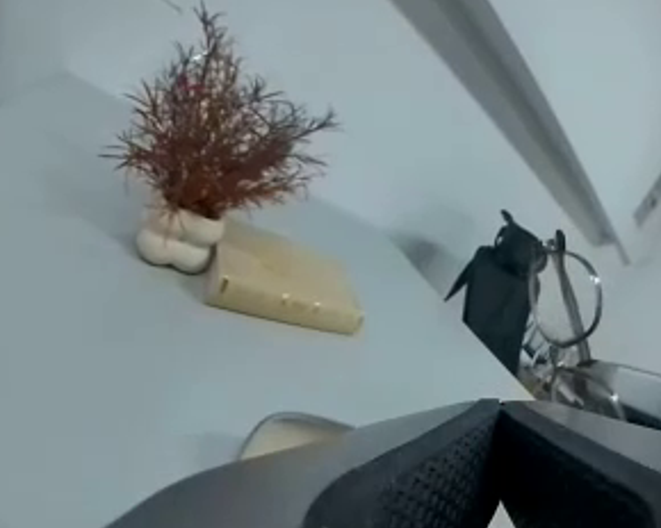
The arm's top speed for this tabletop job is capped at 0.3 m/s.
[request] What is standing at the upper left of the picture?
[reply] It is a white, rounded vase holding a reddish-brown, feathery plant.
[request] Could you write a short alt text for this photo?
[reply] A gripper reaches over a pale tabletop with a reddish plant in a white vase beside a cream-coloured block-like object.
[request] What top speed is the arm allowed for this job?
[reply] The arm's top speed is capped at 0.3 m/s.
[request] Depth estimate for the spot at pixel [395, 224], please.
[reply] Approximately 1241 millimeters.
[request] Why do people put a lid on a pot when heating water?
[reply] A lid keeps heat and steam in, so the water boils sooner.
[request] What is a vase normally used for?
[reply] Holding flowers or stems
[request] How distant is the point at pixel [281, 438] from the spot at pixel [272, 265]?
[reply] I get 263 millimeters.
